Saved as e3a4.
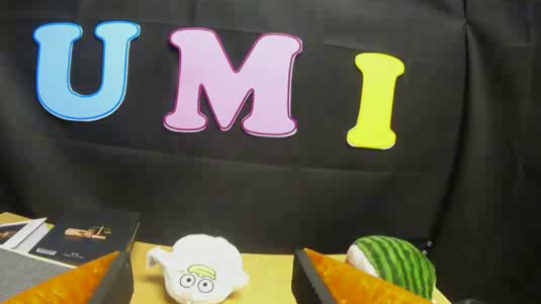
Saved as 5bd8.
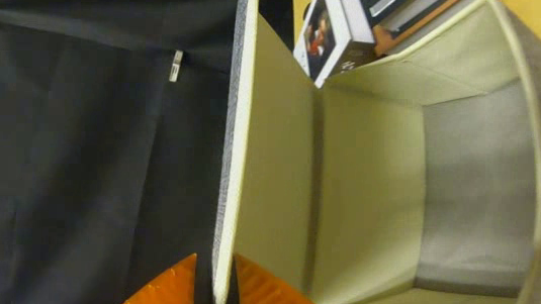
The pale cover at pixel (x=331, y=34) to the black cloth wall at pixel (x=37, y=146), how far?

~86.7 cm

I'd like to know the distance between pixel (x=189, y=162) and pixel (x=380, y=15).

About 81.6 cm, straight-line.

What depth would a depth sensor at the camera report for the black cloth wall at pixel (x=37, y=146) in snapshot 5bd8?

Estimated at 80.3 cm.

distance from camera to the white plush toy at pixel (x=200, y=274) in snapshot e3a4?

Roughly 54.8 cm.

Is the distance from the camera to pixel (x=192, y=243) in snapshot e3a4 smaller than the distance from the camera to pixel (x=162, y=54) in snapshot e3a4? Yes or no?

Yes.

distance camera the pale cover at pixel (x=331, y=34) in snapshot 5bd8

About 45.2 cm from the camera.

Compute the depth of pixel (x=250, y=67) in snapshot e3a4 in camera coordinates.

That's 86.7 cm.

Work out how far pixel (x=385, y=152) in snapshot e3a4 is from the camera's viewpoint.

Looks like 98.2 cm.

